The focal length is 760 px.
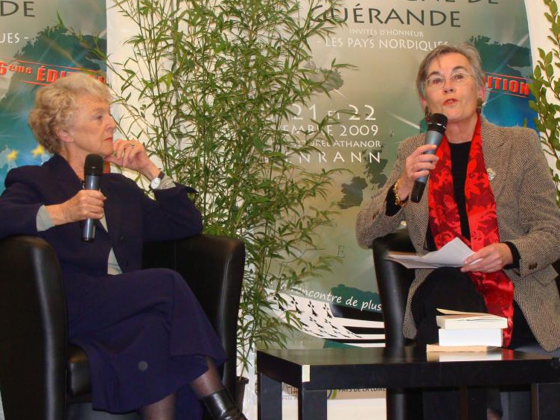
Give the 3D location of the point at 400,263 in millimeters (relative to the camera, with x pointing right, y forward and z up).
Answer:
(403, 2544, -179)

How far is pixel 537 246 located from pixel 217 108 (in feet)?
5.31

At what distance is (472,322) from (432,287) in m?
0.54

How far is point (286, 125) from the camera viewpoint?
3.99m

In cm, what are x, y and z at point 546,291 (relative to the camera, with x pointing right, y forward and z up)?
(87, 247, -27)

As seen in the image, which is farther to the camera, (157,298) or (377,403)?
(377,403)

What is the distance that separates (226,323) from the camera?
99.6 inches

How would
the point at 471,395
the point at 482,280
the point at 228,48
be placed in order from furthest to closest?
the point at 228,48 > the point at 482,280 > the point at 471,395

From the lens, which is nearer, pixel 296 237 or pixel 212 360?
pixel 212 360

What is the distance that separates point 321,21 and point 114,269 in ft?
5.36

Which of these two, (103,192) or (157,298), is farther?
(103,192)

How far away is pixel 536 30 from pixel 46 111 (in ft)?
9.32

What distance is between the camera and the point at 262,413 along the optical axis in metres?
1.91

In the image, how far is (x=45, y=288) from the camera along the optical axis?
7.03 ft

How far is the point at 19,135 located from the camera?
150 inches

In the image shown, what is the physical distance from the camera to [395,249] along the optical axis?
8.93 feet

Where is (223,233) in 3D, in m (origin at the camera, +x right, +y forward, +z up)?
(-0.26, 3.43, -0.11)

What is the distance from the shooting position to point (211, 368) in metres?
2.34

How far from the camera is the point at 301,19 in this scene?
158 inches

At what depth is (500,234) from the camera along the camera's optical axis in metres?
2.58

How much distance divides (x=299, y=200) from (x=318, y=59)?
3.11 ft

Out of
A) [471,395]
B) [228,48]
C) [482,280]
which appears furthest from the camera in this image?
[228,48]

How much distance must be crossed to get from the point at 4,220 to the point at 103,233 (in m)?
0.44
